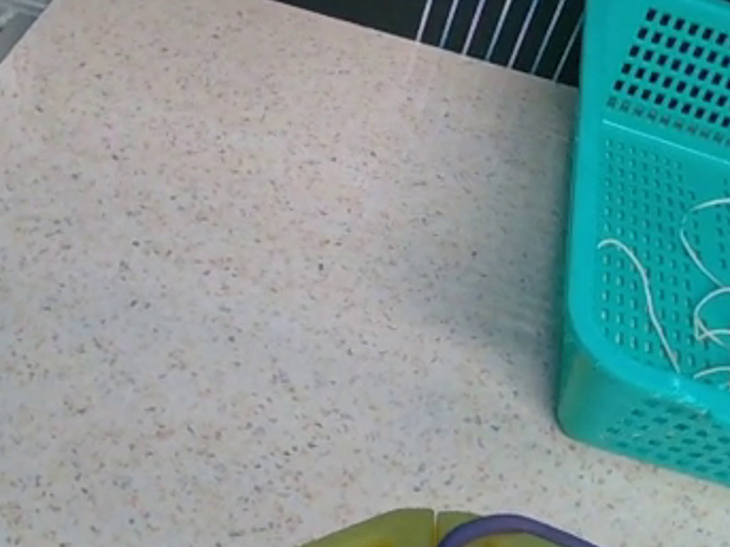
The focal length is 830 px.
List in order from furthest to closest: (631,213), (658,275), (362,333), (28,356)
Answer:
(631,213) → (658,275) → (362,333) → (28,356)

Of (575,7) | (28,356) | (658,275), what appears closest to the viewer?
(28,356)

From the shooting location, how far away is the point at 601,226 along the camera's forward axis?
1.729 ft

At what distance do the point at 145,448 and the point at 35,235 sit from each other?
13.7 cm

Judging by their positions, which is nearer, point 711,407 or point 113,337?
point 711,407

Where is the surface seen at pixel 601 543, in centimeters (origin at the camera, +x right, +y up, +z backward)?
(11.2, -12.8, -38.9)

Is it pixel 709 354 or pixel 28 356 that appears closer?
pixel 28 356

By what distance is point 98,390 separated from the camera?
0.390 m

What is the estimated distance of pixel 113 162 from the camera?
0.482 m

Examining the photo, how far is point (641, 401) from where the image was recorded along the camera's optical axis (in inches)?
13.83

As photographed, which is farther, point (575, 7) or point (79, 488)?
point (575, 7)

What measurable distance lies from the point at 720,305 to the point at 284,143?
290 millimetres

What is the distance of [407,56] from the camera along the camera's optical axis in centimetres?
61.0

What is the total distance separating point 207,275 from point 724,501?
0.293 meters

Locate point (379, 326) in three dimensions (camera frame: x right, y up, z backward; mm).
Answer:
(9, -28, -445)

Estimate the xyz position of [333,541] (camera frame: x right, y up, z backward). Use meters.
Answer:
(-0.003, -0.026, -0.083)

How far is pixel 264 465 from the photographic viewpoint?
38.2cm

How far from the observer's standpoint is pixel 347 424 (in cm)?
40.4

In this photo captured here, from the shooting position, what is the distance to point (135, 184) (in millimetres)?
475

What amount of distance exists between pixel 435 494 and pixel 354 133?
9.88 inches

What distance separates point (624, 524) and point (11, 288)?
0.320m

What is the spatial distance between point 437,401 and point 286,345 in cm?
8.2

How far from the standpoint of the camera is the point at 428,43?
0.628 metres
